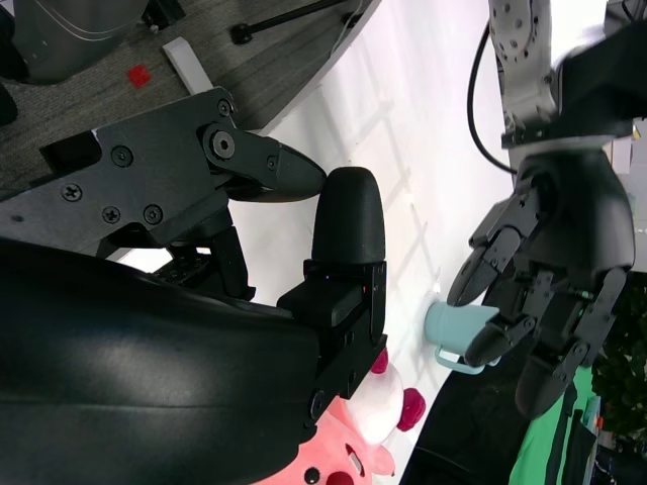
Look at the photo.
<question>What depth would a depth sensor at the camera report for the spot at pixel 612,228 (cm)? Answer in a sentence.</question>
<answer>From where the picture was taken, the spot at pixel 612,228 is about 24.0 cm away.</answer>
<question>How far from the spot at pixel 358,238 is the spot at pixel 612,228 (cm)? Answer in a sentence.</question>
<answer>The spot at pixel 612,228 and the spot at pixel 358,238 are 19.8 cm apart.</answer>
<question>Estimate depth: the spot at pixel 358,238. I need it in cm. Answer in a sentence.</question>
<answer>The spot at pixel 358,238 appears at a camera distance of 12.9 cm.</answer>
